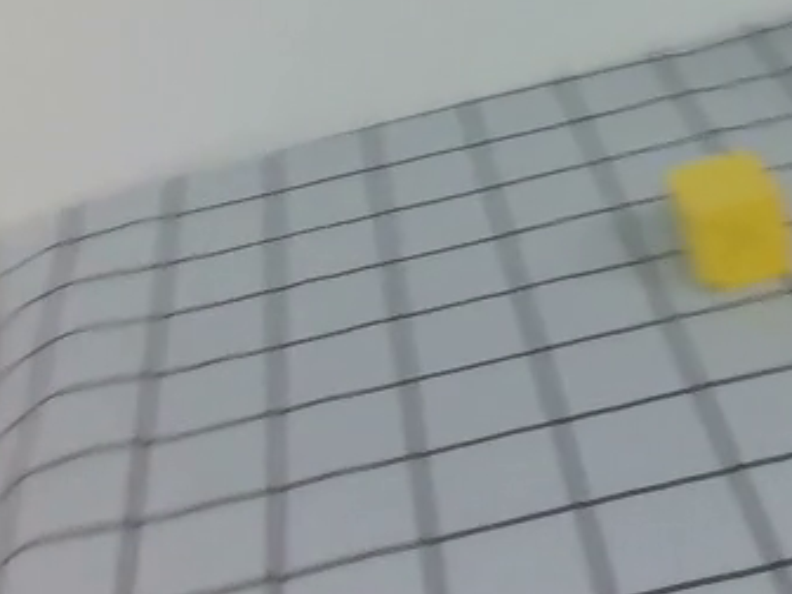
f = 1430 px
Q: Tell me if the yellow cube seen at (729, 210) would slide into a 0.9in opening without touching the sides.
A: no
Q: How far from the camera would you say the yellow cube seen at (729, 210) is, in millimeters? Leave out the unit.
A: 504
